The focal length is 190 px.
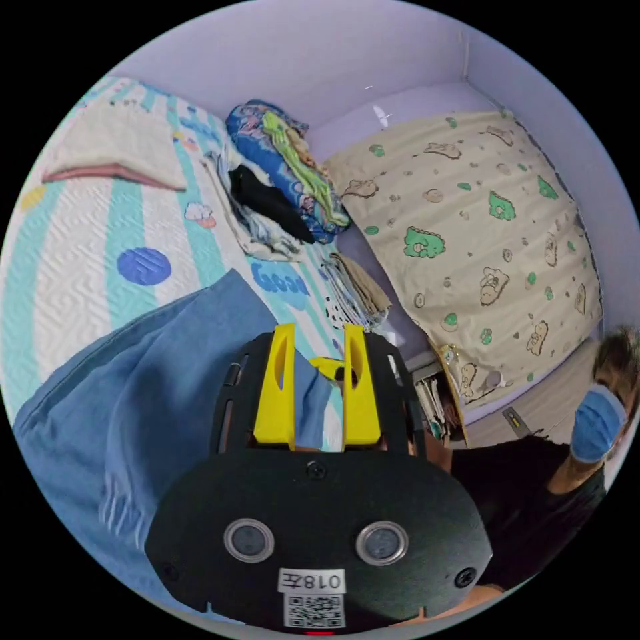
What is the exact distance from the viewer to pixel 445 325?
1.28 m

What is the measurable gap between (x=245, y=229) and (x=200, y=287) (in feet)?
0.90

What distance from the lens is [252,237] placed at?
47.9 centimetres

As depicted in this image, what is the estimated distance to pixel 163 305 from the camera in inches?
8.66

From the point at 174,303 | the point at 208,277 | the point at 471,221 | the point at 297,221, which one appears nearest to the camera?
the point at 174,303

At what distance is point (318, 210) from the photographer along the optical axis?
0.95 metres

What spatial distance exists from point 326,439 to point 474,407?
1.80 m

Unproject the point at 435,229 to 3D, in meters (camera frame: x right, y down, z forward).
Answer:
(0.814, -0.692, 1.104)

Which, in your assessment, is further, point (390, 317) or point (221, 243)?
point (390, 317)

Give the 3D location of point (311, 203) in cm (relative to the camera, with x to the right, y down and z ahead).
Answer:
(-5.7, -64.2, 86.1)

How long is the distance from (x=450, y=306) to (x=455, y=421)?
849 mm

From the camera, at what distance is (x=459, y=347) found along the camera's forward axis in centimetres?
123.1

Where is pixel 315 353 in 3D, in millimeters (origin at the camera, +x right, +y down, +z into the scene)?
(-18, 81, 546)

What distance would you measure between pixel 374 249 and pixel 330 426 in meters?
1.20

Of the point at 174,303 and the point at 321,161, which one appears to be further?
the point at 321,161

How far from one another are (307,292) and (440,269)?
1.05 metres

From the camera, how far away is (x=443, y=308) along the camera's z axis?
1.24 m

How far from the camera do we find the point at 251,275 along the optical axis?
45.4 cm

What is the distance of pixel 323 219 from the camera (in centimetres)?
106.4

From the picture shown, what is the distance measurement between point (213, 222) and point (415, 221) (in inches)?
50.87

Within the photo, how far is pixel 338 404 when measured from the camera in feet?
1.66

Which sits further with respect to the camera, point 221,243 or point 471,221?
point 471,221

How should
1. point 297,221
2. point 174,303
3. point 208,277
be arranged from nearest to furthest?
point 174,303
point 208,277
point 297,221
